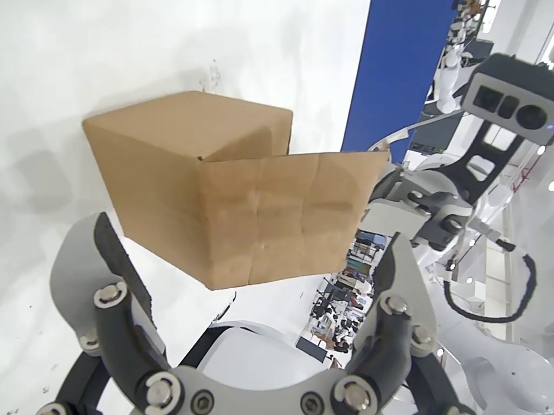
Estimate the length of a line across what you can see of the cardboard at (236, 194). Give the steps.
True size ≈ 15.1 cm
Edges: (85, 134), (352, 240)
Size in the image = √((352 − 85)² + (240 − 134)²) = 287 px
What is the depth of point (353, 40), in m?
0.406
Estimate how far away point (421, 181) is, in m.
0.207
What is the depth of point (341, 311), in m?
6.157
